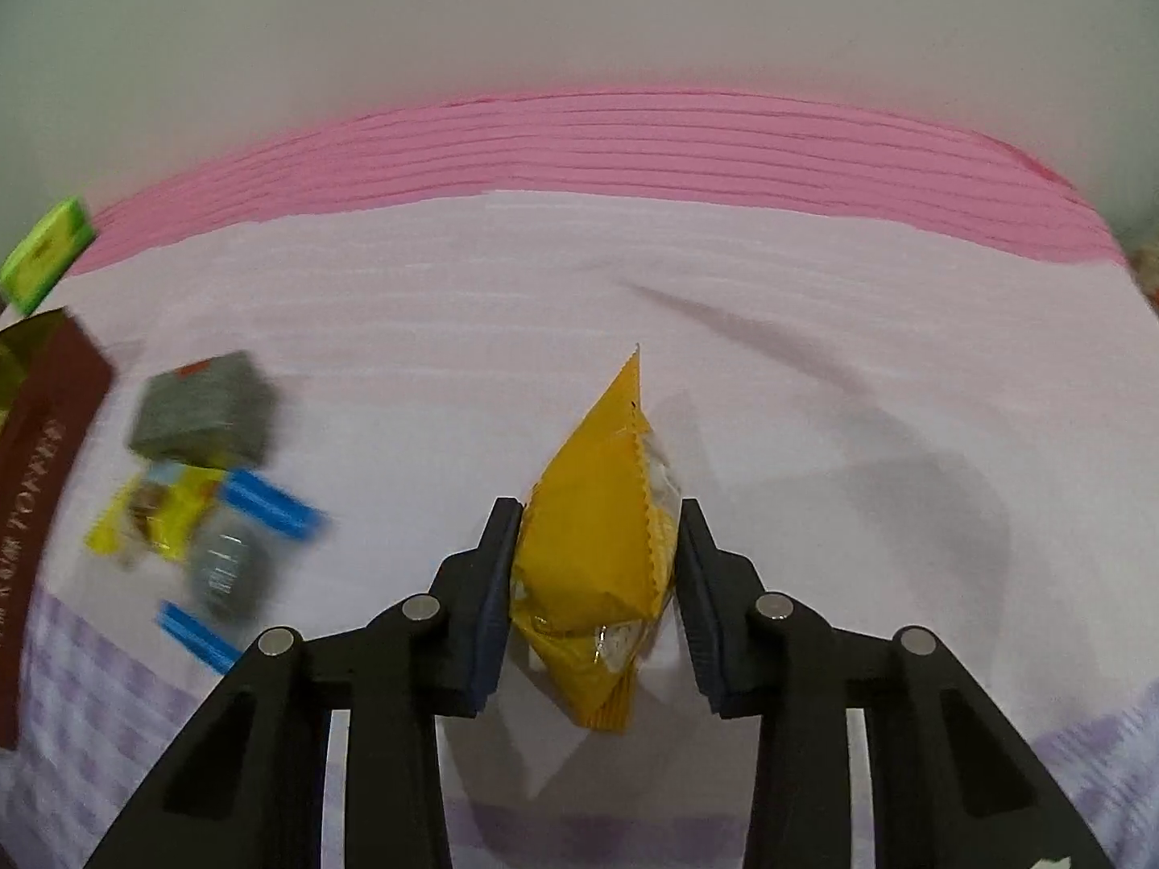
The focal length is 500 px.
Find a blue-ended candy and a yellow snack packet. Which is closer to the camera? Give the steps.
Blue-ended candy: pixel (233, 564), depth ≈ 12.0 cm
Yellow snack packet: pixel (591, 548), depth ≈ 9.7 cm
Comparison: 9.7 < 12.0
Answer: yellow snack packet
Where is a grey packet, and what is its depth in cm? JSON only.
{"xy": [204, 411], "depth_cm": 13.8}
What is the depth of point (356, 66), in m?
0.31
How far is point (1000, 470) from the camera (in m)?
0.14
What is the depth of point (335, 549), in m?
0.14
